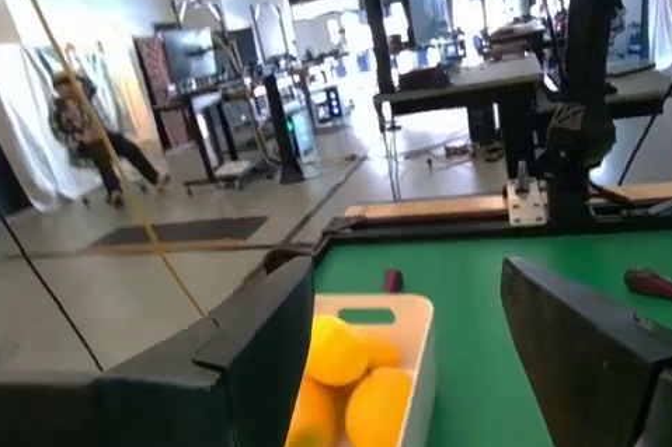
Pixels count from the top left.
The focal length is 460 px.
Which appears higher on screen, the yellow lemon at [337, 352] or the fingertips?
the fingertips
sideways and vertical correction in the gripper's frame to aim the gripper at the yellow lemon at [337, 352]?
1.5 in left, then 6.7 in down
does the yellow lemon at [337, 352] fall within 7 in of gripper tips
no
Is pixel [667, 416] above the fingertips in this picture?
no
